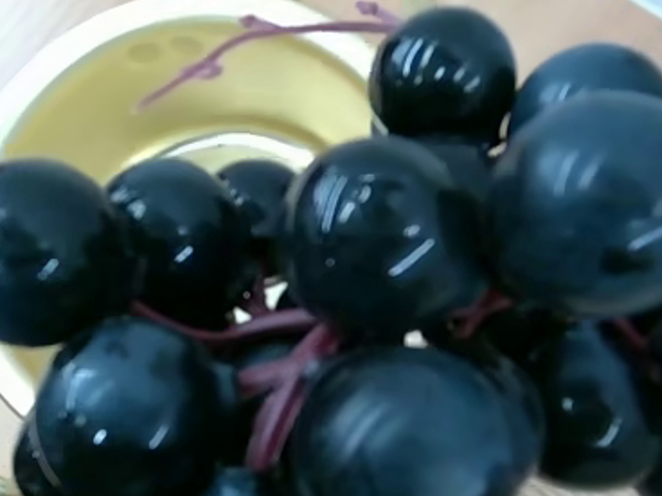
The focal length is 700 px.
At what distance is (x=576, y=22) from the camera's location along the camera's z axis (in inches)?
12.82

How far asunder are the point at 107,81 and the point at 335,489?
0.207 m

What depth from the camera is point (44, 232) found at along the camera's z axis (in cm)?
8.0

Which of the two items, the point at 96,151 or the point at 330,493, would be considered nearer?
the point at 330,493

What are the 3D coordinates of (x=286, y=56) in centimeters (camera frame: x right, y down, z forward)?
(-1.6, -6.5, 24.6)

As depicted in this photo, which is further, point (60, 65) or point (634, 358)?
point (60, 65)

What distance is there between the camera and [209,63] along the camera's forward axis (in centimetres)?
24.8

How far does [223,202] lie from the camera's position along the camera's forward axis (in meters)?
0.101

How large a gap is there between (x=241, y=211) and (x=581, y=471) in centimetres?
6.0

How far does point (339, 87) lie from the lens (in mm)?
244

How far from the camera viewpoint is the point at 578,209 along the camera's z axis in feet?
0.254

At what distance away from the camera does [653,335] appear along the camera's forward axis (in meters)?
0.096

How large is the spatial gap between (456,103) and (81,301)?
0.199 ft

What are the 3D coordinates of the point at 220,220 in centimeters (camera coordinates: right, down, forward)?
(-1.6, -0.4, 9.8)

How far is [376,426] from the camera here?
7.4 cm

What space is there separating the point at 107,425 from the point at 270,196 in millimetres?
47
